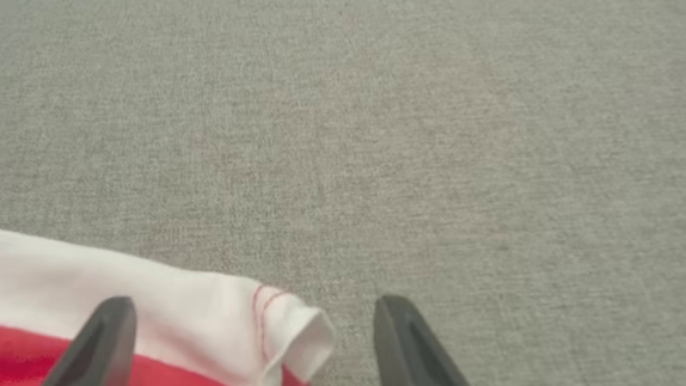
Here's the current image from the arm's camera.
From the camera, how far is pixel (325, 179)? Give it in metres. 0.177 metres or so.
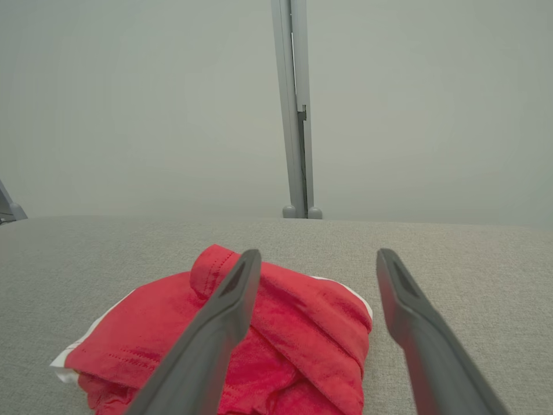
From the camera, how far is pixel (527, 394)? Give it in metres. 0.176 metres or so.
